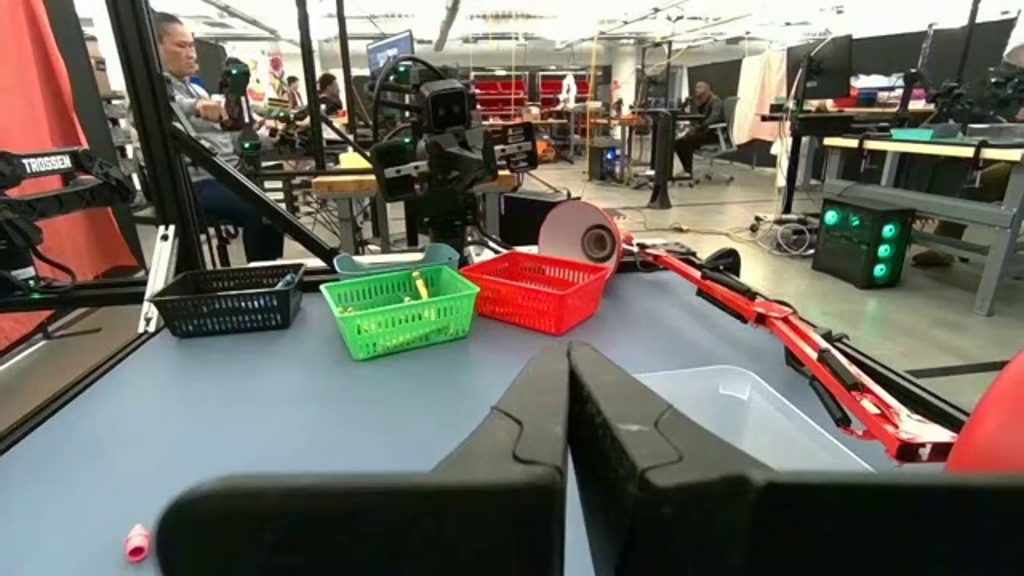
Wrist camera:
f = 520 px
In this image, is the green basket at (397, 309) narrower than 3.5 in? No.
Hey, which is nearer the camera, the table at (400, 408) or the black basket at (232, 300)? The table.
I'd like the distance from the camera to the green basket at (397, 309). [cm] About 51.9 cm.
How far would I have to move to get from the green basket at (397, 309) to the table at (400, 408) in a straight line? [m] About 0.111 m.
